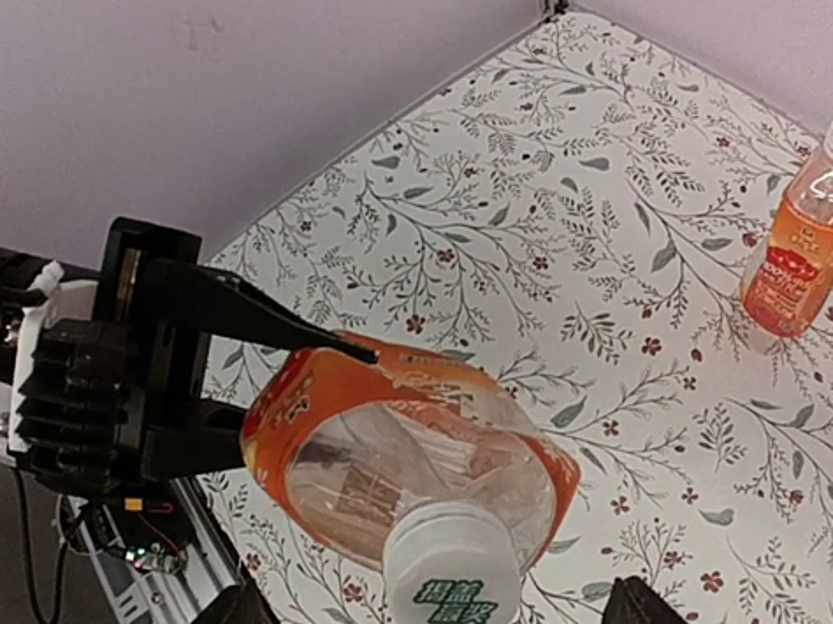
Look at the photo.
If a caption for this image read 'the bottle at 791,269 is on the left, the white cap at 450,565 is on the right', would the caption contain an error?
yes
Suppose a sound pulse were emitted from the camera. Which would it hit sooner, the white cap at 450,565 or the bottle at 791,269?
the white cap
Drawing a vertical divider line midway between the bottle at 791,269 and the white cap at 450,565, which side of it is the white cap at 450,565 on, left or right?
left
